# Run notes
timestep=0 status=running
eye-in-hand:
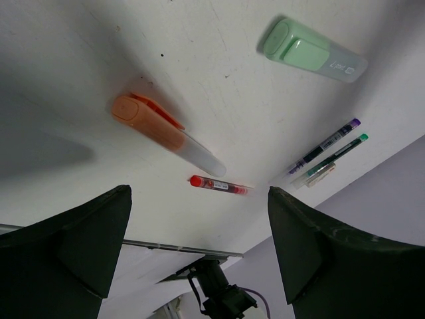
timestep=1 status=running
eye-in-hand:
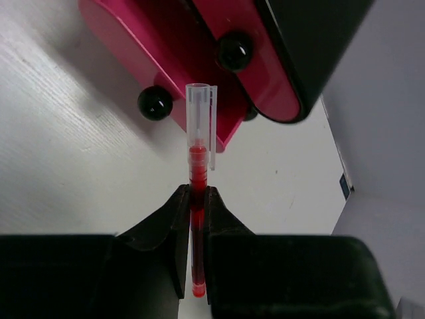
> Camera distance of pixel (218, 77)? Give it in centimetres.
Estimated at 27.3 cm.
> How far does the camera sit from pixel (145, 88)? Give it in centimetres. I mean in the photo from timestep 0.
Its depth is about 13.8 cm.
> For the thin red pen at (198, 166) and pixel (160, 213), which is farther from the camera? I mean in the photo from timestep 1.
The thin red pen at (198, 166) lies farther out.
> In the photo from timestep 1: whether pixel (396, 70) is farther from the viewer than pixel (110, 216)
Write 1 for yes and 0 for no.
1
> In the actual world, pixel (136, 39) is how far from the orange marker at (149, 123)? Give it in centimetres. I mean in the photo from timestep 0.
Best guess: 3.9 cm.
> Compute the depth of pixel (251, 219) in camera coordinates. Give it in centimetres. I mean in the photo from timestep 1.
Estimated at 50.2 cm.
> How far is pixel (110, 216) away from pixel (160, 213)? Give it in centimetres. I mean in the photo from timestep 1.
Just about 24.2 cm.
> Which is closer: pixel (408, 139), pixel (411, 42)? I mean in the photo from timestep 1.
The closer one is pixel (411, 42).
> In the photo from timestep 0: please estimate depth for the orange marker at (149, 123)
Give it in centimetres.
It's roughly 13.2 cm from the lens.
